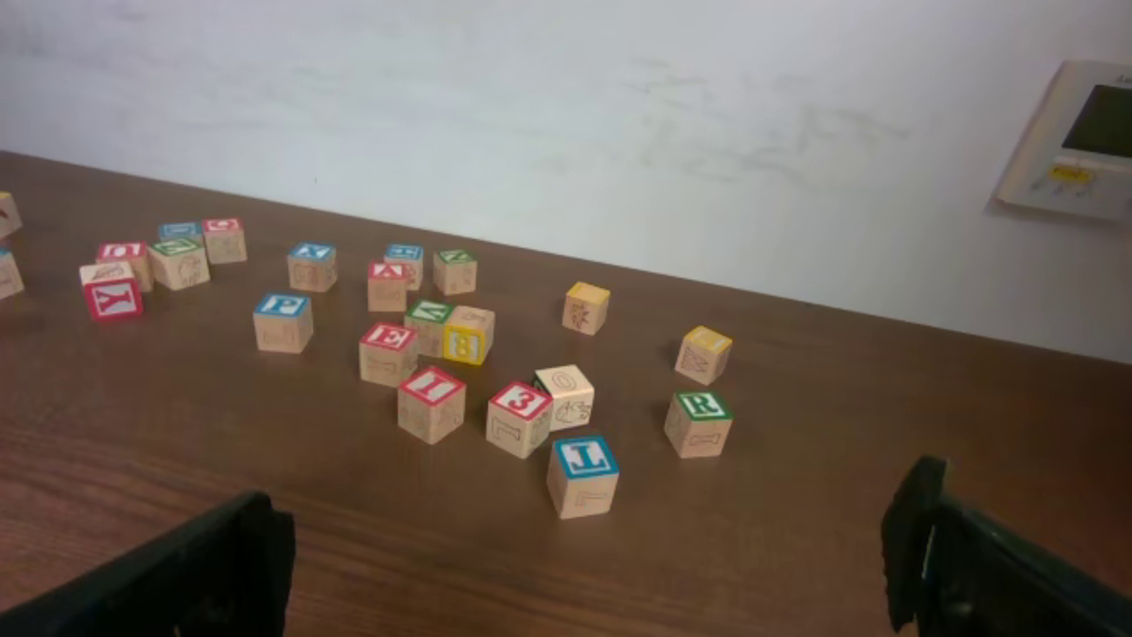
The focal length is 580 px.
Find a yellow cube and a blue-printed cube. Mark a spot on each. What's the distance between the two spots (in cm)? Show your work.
Yellow cube: pixel (469, 328), depth ≈ 42.0 cm
Blue-printed cube: pixel (285, 317), depth ≈ 39.6 cm
Difference in the image plane ≈ 12.4 cm
Depth difference = 42.0 - 39.6 = 2.4 cm
Distance = √(difference in the image plane² + depth difference²) = √(12.4² + 2.4²) = 12.6 cm
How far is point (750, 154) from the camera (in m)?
0.556
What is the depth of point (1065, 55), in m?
0.477
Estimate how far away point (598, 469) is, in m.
0.308
